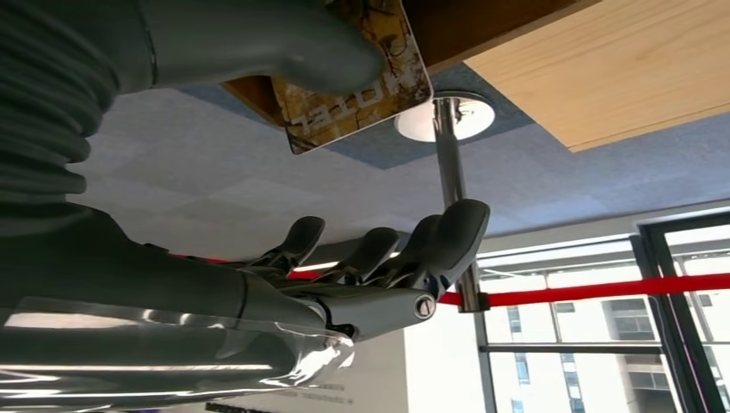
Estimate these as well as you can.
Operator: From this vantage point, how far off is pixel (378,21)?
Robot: Depth: 110 mm.
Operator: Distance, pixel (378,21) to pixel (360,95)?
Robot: I get 22 mm.
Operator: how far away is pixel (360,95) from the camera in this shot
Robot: The depth is 114 mm.
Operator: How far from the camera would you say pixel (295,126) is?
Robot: Close to 127 mm.
